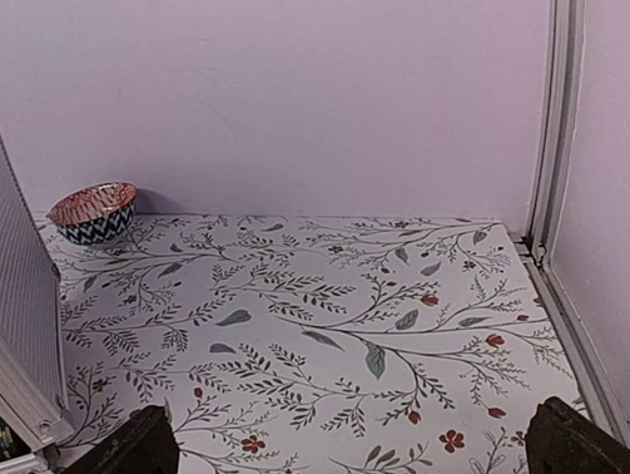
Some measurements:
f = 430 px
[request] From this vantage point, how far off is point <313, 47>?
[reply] 43cm.
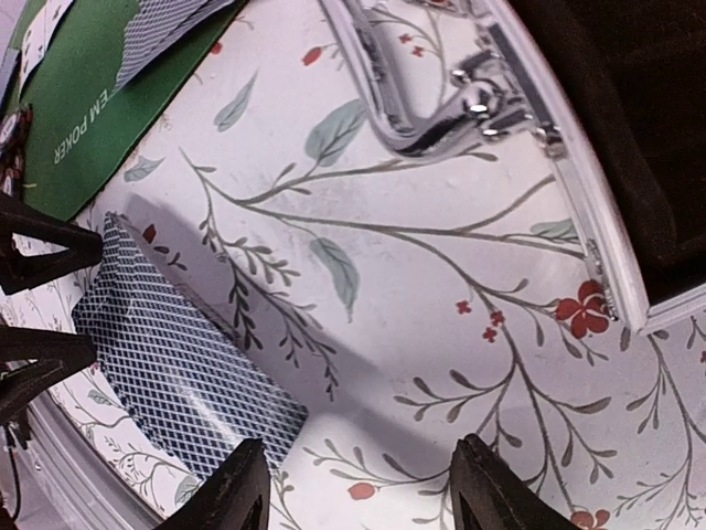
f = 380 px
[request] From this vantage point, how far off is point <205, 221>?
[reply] 13cm.
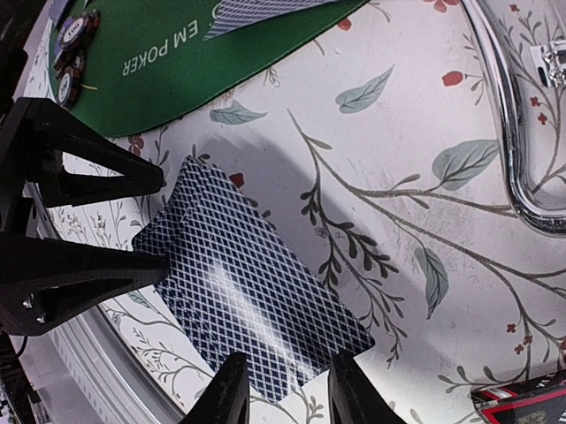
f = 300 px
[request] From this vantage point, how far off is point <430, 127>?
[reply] 10cm.
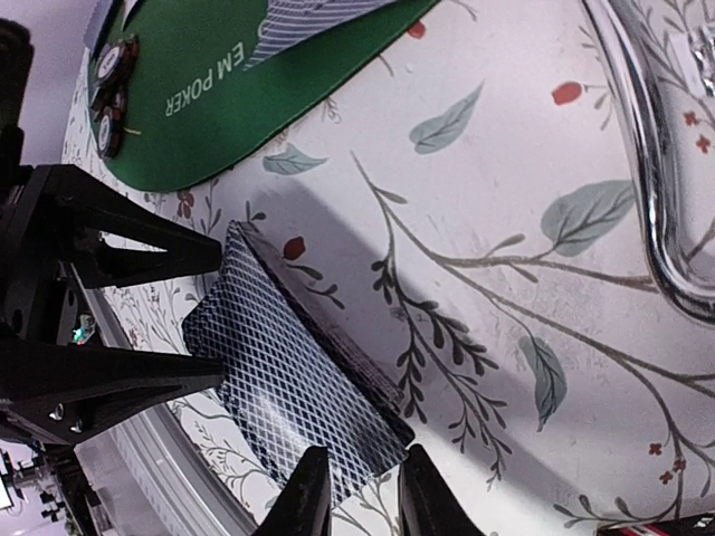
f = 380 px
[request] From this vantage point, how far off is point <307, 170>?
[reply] 13cm.
